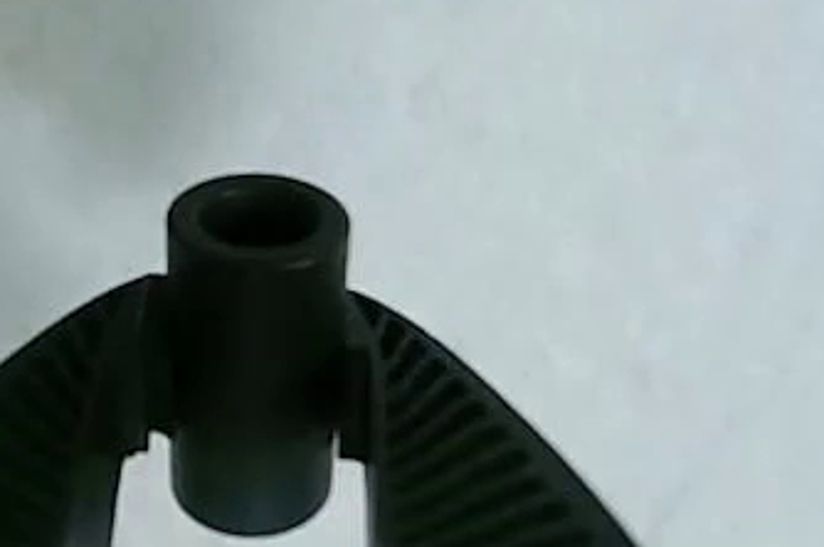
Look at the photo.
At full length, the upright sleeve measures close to 42 mm.
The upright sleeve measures 20 mm across.
